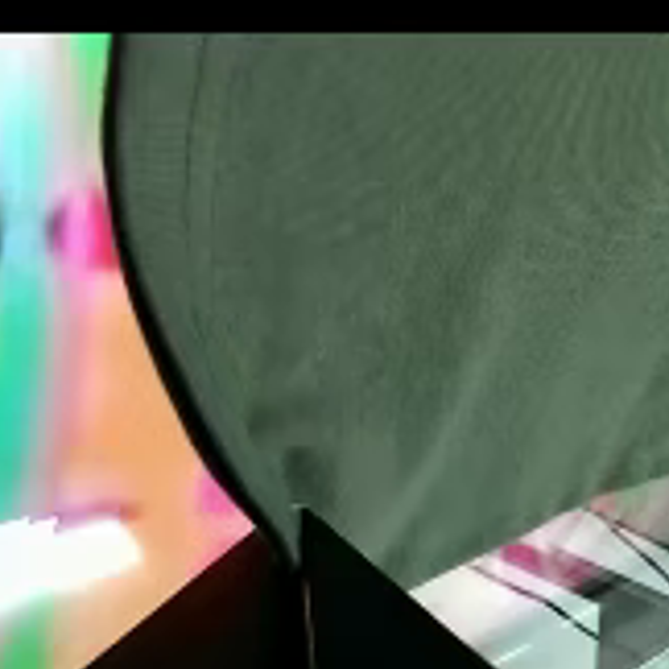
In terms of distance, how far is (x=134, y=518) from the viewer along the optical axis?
223mm

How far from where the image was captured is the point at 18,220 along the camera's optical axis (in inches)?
6.80

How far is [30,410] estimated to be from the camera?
192 millimetres

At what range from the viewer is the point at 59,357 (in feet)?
0.62

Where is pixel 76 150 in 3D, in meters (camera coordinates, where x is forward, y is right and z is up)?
(0.174, -0.045, 0.032)

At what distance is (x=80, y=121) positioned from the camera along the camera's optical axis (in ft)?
0.56

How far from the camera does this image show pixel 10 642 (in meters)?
0.21

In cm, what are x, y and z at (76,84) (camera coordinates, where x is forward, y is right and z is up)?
(16.9, -4.4, 4.2)

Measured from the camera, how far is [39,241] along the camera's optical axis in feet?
0.58

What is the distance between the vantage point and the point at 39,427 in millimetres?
195

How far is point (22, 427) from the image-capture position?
0.19 metres
